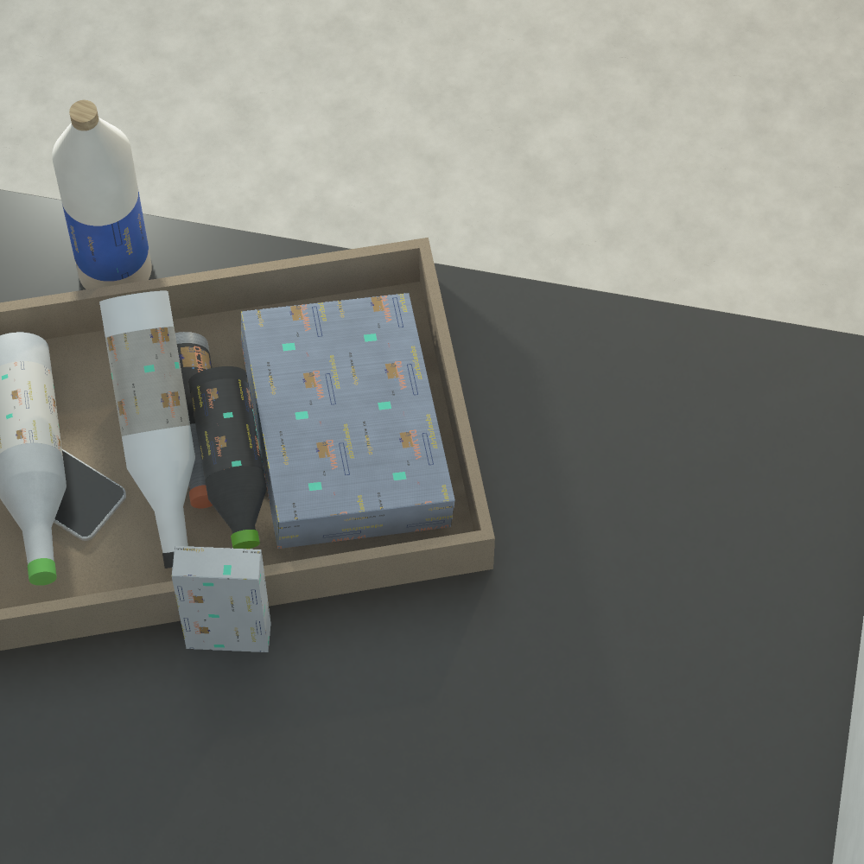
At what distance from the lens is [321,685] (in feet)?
8.755

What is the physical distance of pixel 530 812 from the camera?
2.598 metres

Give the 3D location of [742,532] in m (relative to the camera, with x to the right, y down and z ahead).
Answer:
(0.349, 0.113, 2.761)

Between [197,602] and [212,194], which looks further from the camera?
[212,194]

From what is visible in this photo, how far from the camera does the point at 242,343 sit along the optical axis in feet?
9.299

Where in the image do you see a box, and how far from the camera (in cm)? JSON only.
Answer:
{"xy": [346, 421], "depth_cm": 273.1}

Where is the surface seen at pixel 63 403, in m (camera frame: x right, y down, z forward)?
(-0.426, -0.033, 2.838)

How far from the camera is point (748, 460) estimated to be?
2807 millimetres

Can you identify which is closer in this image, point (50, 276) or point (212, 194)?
point (50, 276)

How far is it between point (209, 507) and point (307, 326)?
0.234 m

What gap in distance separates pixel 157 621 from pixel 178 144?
154.6 cm

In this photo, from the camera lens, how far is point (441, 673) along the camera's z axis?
2676mm

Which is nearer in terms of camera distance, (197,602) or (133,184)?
(197,602)

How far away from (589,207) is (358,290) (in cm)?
117.4

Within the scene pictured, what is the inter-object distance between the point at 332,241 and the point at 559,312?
1.137 m

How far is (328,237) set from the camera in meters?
3.989

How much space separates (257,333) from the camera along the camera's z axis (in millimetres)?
2787

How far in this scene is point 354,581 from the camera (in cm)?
270.0
